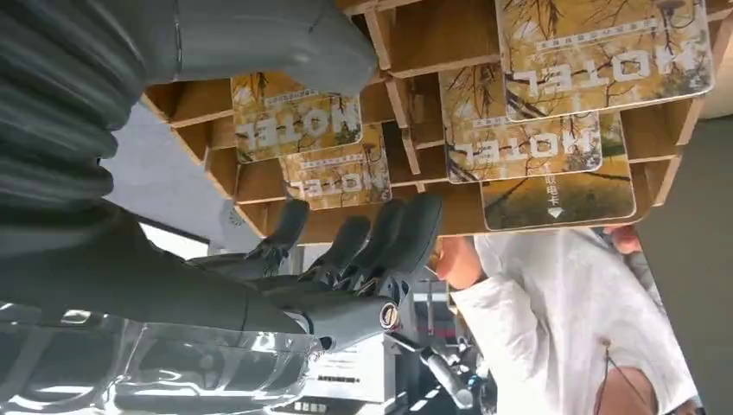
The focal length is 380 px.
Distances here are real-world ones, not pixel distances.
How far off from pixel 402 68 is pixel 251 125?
5.9 centimetres

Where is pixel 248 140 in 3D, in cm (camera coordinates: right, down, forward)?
(-4.4, -2.6, 14.0)

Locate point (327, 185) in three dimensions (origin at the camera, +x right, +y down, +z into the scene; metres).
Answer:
(-0.018, -0.011, 0.167)

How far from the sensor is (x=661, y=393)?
692 mm

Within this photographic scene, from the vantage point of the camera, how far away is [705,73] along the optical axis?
9.7cm

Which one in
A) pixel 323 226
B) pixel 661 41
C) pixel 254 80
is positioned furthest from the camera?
pixel 323 226

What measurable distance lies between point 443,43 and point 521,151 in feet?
0.148

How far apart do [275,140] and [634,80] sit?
0.113m

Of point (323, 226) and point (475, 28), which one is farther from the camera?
point (323, 226)

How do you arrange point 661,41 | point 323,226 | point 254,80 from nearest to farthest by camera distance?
point 661,41 < point 254,80 < point 323,226

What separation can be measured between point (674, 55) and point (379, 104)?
0.297 feet

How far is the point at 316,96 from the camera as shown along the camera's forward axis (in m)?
0.131

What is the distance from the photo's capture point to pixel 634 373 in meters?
0.705

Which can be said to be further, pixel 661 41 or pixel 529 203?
pixel 529 203

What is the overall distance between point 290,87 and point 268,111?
0.012m

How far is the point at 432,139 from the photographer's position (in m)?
0.142

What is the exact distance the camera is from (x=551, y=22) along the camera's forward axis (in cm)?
10.8

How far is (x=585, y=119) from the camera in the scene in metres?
0.122

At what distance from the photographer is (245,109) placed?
14.1 cm

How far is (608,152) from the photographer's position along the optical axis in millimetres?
130

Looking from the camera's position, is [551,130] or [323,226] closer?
[551,130]

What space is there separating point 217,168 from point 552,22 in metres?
0.149

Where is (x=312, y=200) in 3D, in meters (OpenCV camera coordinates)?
(-0.025, -0.005, 0.172)
